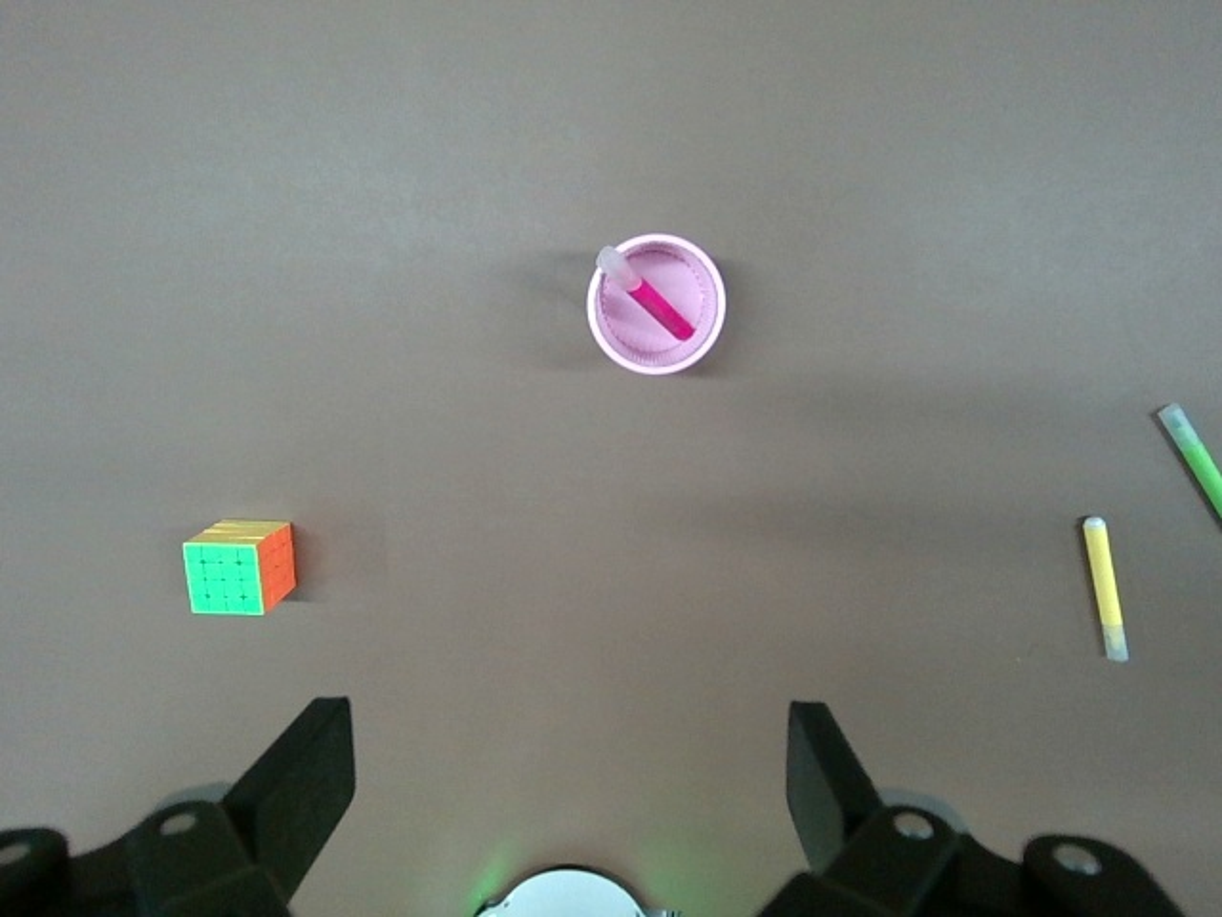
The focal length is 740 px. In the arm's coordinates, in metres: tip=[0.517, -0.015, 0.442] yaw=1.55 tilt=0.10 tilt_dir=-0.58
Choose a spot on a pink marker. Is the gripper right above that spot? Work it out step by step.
Pink marker: pixel (613, 262)
Going straight down, the gripper lands at: (631, 451)
Gap right in the picture ≈ -0.005 m
Gap up in the picture ≈ 0.137 m
Picture right, in the arm's axes = (cos(yaw), sin(yaw)) = (cos(1.55), sin(1.55)) = (0.021, 1.000)
Picture up, in the arm's axes = (-sin(yaw), cos(yaw)) = (-1.000, 0.021)
Move = gap right · picture right + gap up · picture up = -0.005 · (0.021, 1.000) + 0.137 · (-1.000, 0.021) = (-0.137, -0.002) m
New position = tip + move = (0.517, -0.015) + (-0.137, -0.002) = (0.380, -0.017) m
Length of the move = √((-0.137)² + (-0.002)²) = 0.137 m
Lined up (within 0.02 m)? 0.137 ≥ 0.02, so no
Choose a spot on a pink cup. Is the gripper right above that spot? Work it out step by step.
Pink cup: pixel (680, 272)
Going straight down, the gripper lands at: (631, 451)
Gap right in the picture ≈ 0.040 m
Gap up in the picture ≈ 0.138 m
Picture right, in the arm's axes = (cos(yaw), sin(yaw)) = (cos(1.55), sin(1.55)) = (0.021, 1.000)
Picture up, in the arm's axes = (-sin(yaw), cos(yaw)) = (-1.000, 0.021)
Move = gap right · picture right + gap up · picture up = 0.040 · (0.021, 1.000) + 0.138 · (-1.000, 0.021) = (-0.137, 0.043) m
New position = tip + move = (0.517, -0.015) + (-0.137, 0.043) = (0.380, 0.028) m
Length of the move = √((-0.137)² + 0.043²) = 0.144 m
Lined up (within 0.02 m)? 0.144 ≥ 0.02, so no
